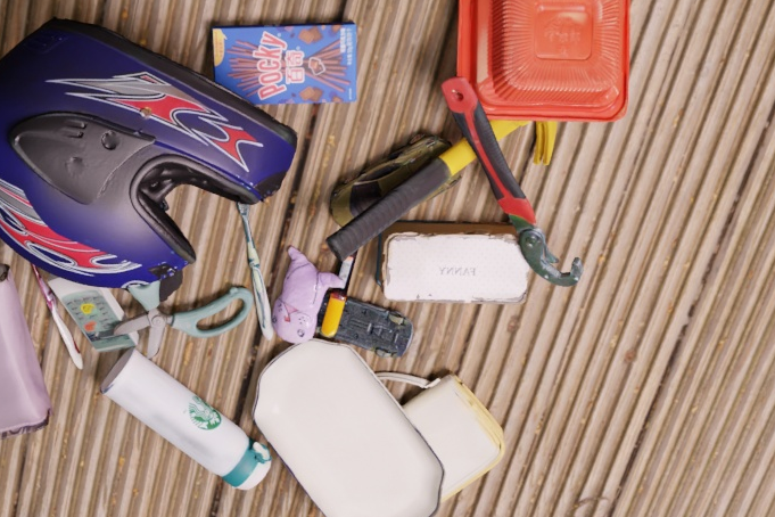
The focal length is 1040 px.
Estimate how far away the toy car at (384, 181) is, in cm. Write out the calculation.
Opposite edges: (332, 219), (451, 146)
Real size across the view ≈ 15.7 cm
Size in pixels = √((451 - 332)² + (219 - 146)²) = 140 px
Depth = focal length × real size / size in pixels = 1040 × 15.7 / 140 = 116.6 cm
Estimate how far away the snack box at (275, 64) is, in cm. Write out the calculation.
Opposite edges: (213, 66), (356, 62)
Real size across the view ≈ 15.6 cm
Size in pixels = √((356 - 213)² + (66 - 62)²) = 143 px
Depth = focal length × real size / size in pixels = 1040 × 15.6 / 143 = 113.5 cm
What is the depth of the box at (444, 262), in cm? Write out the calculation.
Opposite edges: (379, 266), (530, 269)
Real size across the view ≈ 17.5 cm
Size in pixels = √((530 - 379)² + (269 - 266)²) = 151 px
Depth = focal length × real size / size in pixels = 1040 × 17.5 / 151 = 120.5 cm
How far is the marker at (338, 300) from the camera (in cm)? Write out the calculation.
Opposite edges: (350, 255), (327, 337)
Real size across the view ≈ 10.0 cm
Size in pixels = √((350 - 327)² + (337 - 255)²) = 85 px
Depth = focal length × real size / size in pixels = 1040 × 10.0 / 85 = 122.4 cm
